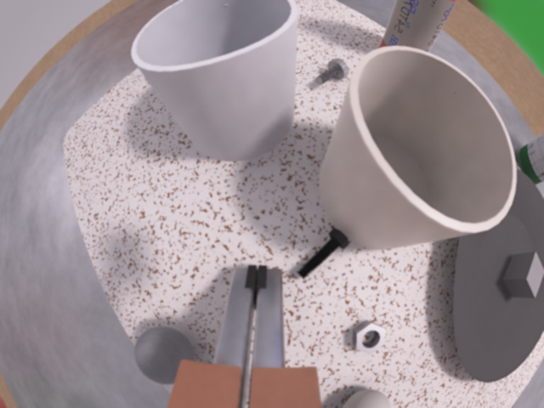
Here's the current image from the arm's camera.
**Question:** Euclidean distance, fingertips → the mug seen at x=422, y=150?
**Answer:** about 142 millimeters

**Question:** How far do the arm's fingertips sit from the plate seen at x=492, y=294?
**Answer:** about 198 millimeters

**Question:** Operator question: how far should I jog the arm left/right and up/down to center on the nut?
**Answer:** right 74 millimeters, down 40 millimeters

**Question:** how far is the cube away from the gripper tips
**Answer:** about 218 millimeters

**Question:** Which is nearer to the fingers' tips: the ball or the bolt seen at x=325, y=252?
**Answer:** the bolt

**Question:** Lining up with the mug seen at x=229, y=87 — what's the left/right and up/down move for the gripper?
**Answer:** left 11 millimeters, up 102 millimeters

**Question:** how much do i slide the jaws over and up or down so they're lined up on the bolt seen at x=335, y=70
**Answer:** right 60 millimeters, up 131 millimeters

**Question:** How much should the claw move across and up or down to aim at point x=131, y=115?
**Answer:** left 131 millimeters, up 100 millimeters

